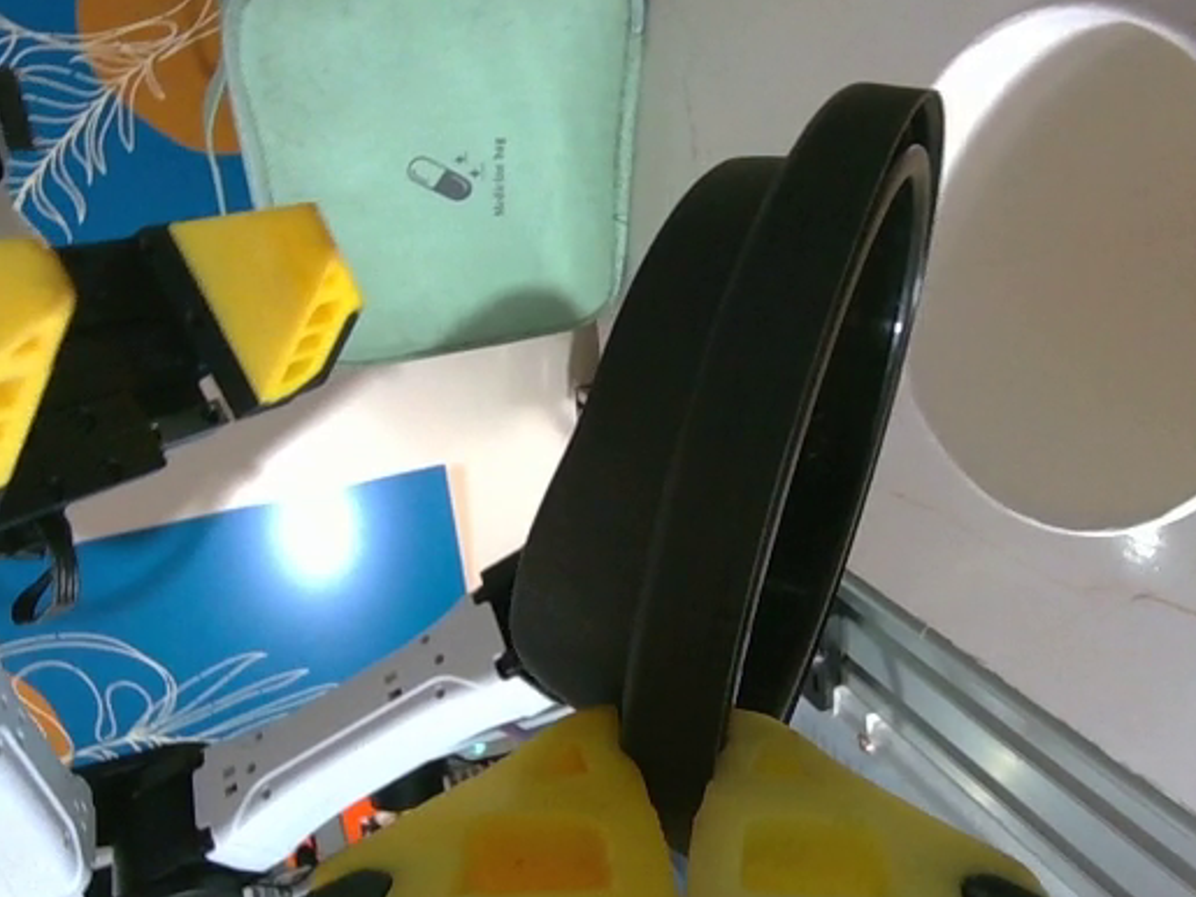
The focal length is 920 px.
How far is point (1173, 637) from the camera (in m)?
0.274
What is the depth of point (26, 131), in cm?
25.4
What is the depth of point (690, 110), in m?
0.502
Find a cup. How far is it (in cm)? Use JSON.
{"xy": [1083, 291], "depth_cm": 15.5}
